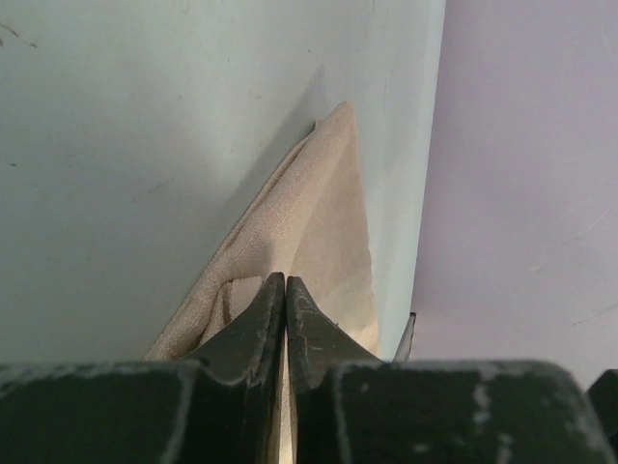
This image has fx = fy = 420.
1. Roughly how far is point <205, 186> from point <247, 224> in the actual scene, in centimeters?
2.8 centimeters
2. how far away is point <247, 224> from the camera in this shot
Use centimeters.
14.9 centimeters
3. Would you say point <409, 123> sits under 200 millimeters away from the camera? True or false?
false
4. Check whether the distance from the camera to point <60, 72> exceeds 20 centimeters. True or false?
false
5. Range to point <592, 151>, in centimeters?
52.6 centimeters
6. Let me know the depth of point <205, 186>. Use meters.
0.125 meters
